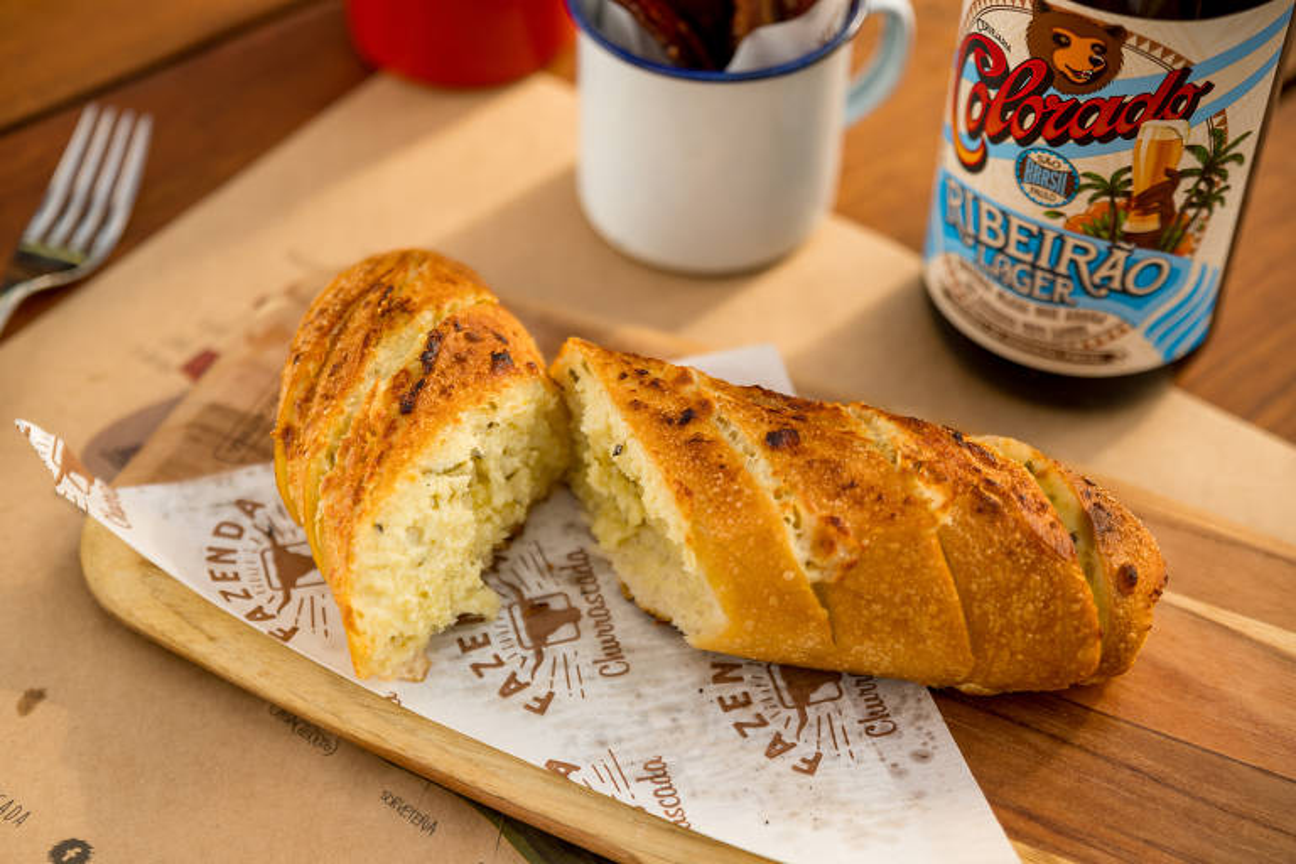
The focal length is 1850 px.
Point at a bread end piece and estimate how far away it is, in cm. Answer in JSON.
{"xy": [414, 449], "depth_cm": 37.6}
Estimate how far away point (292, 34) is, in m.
0.547
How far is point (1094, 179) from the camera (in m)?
0.394
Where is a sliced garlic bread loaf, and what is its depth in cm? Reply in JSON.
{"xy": [841, 532], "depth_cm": 36.8}
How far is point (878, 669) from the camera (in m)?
0.380
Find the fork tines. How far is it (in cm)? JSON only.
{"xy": [91, 188], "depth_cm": 49.2}
